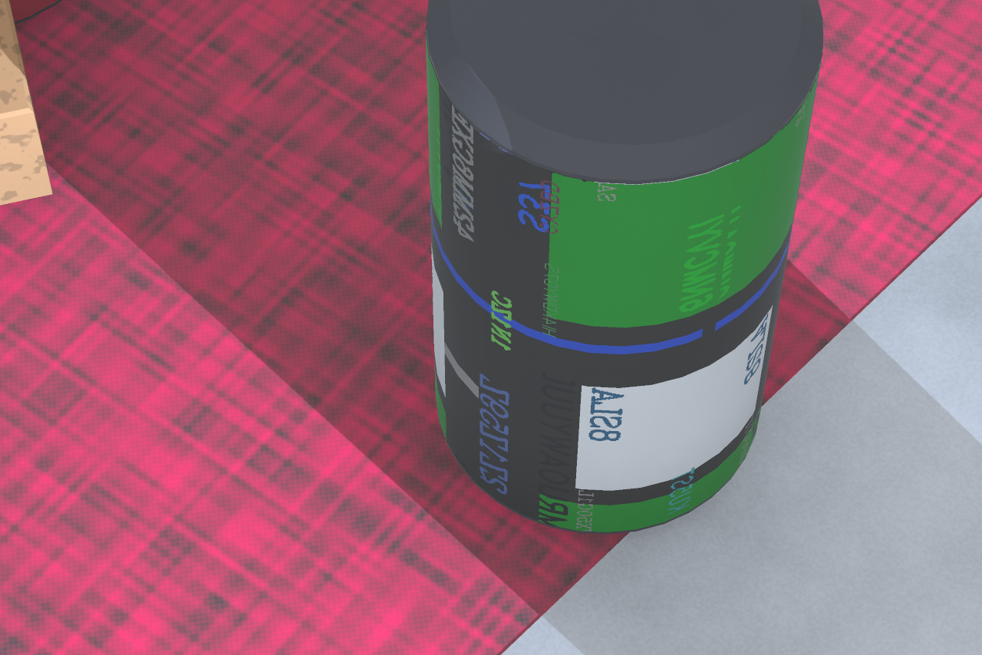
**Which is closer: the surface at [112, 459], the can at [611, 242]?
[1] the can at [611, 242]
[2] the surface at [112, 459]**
[1]

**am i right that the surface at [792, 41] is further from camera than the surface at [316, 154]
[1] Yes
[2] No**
[2]

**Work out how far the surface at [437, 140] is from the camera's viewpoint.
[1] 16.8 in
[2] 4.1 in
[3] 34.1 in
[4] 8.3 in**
[1]

